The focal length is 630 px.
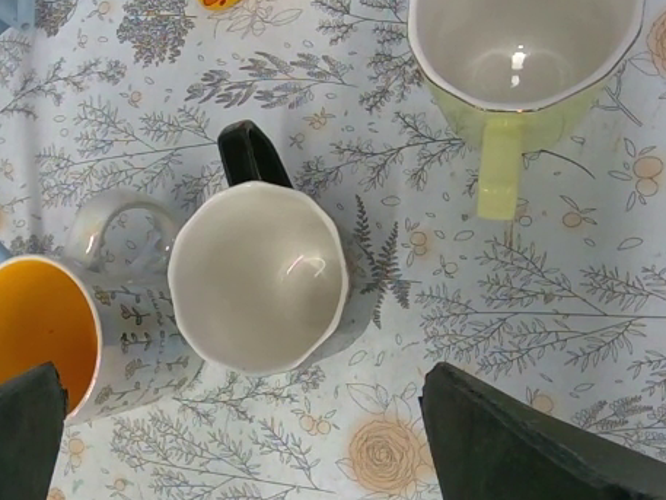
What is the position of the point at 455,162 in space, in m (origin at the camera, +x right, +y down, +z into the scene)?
(0.066, -0.048, 0.365)

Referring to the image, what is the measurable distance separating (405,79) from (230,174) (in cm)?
13.7

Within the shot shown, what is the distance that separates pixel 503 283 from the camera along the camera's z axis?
13.87 inches

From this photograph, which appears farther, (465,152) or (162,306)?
(465,152)

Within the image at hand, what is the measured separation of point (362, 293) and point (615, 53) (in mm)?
179

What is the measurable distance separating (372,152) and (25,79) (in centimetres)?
26.8

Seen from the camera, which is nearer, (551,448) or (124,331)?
(551,448)

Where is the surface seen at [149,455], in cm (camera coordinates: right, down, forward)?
(-12.1, 13.5, 39.4)

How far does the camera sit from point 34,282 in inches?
12.32

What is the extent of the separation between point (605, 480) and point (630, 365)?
0.917ft

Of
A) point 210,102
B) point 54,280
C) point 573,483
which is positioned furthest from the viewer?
point 210,102

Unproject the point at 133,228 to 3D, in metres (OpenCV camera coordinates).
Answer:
(-0.128, -0.014, 0.394)

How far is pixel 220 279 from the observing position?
290mm

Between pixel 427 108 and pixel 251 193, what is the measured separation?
142 millimetres

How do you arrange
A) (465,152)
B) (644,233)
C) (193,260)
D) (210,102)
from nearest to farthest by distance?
1. (193,260)
2. (644,233)
3. (465,152)
4. (210,102)

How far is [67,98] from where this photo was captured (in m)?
0.437

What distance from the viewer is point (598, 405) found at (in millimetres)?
335

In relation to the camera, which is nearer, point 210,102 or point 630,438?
point 630,438

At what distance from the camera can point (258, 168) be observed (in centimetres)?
29.1

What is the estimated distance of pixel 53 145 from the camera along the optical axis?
43.6cm

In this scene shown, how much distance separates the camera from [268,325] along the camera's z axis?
0.282 m

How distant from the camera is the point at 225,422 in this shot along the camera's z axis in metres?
0.383

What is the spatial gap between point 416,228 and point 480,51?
0.101 meters
